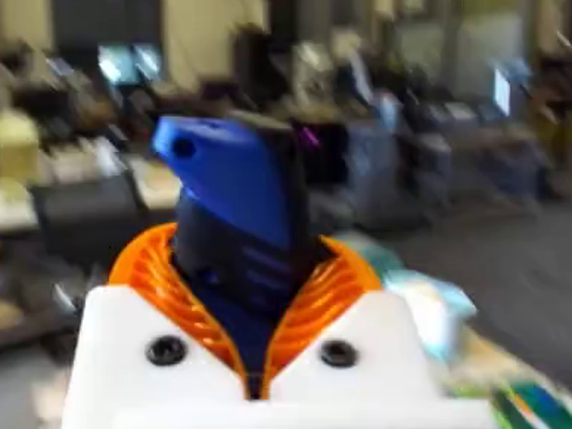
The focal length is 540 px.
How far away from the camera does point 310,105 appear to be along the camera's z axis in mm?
4633

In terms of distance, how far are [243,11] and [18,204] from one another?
4.213m

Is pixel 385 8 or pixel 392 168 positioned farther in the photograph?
pixel 385 8

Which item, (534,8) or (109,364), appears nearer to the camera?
(109,364)

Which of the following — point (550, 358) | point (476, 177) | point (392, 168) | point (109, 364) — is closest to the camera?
point (109, 364)

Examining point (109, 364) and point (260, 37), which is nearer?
point (109, 364)

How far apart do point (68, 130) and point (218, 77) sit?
192.9cm

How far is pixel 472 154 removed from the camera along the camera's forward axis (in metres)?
4.225

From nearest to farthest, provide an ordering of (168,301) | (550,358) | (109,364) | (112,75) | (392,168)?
1. (109,364)
2. (168,301)
3. (550,358)
4. (392,168)
5. (112,75)

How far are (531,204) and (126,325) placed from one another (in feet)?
14.056

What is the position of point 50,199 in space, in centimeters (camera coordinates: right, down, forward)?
(-78.1, -4.9, 173.5)

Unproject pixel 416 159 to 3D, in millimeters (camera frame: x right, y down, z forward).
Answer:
(942, -400, 3996)

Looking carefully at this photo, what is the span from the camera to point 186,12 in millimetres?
5264

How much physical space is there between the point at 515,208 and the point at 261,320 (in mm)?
4130

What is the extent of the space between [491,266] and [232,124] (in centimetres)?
308.9

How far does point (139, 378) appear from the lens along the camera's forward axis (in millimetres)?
113

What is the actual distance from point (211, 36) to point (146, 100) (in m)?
1.115

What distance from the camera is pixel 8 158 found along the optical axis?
2079mm

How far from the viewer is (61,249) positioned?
166.9 centimetres

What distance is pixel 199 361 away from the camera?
118 millimetres

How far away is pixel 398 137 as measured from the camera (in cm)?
394.2

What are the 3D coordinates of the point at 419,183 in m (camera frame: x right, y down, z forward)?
(0.967, -0.229, 4.020)

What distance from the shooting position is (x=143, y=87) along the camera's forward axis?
504.2 centimetres
